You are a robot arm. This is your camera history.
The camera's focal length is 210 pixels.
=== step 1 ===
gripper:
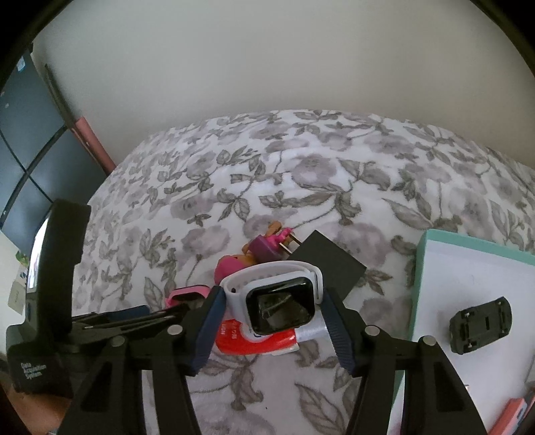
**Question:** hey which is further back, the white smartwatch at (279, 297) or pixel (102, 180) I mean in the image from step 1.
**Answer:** Pixel (102, 180).

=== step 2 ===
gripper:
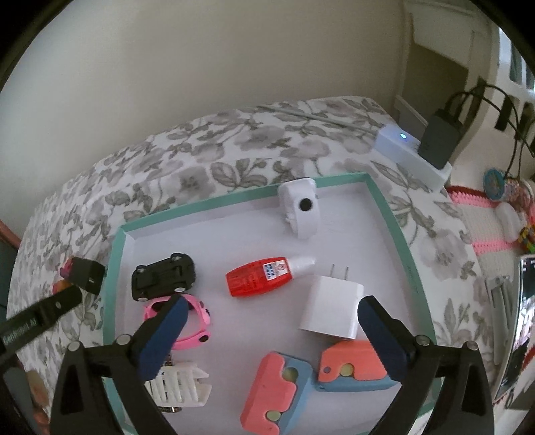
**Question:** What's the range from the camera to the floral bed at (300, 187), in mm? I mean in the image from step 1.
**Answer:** Around 231 mm.

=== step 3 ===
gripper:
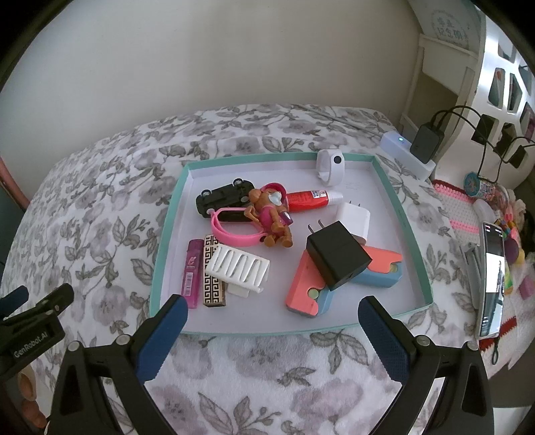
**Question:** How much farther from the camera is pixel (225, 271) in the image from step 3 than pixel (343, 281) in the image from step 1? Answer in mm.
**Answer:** 34 mm.

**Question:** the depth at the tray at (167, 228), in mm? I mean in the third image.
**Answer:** Around 223 mm.

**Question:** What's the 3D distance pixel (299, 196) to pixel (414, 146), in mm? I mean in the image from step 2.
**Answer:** Around 201 mm.

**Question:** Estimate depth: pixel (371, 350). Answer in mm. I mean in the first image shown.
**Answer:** Around 62 mm.

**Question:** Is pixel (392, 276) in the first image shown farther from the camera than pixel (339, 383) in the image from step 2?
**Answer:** Yes.

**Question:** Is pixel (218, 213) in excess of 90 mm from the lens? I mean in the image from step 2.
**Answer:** Yes.

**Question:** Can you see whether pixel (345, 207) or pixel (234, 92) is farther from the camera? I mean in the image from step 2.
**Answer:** Pixel (234, 92).

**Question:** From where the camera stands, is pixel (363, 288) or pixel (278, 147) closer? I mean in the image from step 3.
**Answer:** Pixel (363, 288).

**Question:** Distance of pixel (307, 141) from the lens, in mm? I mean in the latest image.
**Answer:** Around 324 mm.

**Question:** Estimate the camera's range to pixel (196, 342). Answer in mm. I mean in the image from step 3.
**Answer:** Around 180 mm.

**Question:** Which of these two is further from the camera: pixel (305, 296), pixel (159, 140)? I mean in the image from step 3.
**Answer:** Pixel (159, 140).

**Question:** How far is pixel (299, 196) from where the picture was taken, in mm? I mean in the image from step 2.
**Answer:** Around 144 mm.

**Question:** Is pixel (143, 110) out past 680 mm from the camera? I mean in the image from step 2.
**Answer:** No.

